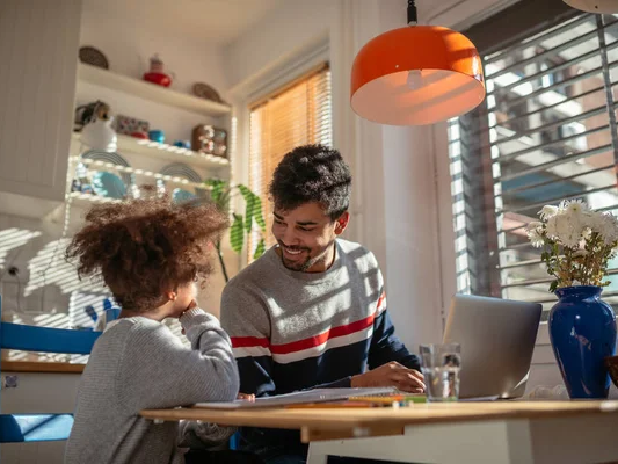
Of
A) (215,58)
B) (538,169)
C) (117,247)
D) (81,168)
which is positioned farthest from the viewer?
(215,58)

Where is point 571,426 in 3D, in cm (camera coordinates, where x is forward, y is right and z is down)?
(90, 37, 27)

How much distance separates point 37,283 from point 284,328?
200 cm

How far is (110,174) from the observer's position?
3530mm

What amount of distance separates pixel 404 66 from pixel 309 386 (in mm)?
833

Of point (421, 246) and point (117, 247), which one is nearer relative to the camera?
point (117, 247)

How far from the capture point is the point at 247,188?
3554 mm

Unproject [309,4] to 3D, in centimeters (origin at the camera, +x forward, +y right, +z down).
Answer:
(339, 0, -121)

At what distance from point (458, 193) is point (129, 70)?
2154 mm

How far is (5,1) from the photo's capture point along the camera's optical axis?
293 centimetres

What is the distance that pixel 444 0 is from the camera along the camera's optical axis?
108 inches

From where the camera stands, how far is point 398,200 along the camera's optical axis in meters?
2.67

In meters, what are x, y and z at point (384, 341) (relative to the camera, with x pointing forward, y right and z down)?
(1.93, 0.23, 0.33)

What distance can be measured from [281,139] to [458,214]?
4.56 feet

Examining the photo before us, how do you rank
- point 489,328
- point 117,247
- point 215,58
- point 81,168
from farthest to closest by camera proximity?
point 215,58 → point 81,168 → point 489,328 → point 117,247

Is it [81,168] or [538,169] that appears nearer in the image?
[538,169]

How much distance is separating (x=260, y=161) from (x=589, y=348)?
274 cm

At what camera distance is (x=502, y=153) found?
255 cm

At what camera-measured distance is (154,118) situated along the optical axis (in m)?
3.82

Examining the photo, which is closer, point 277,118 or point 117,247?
point 117,247

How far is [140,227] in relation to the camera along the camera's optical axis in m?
1.14

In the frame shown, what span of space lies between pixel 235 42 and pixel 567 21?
2.26 metres

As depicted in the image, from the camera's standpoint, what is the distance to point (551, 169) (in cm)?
236
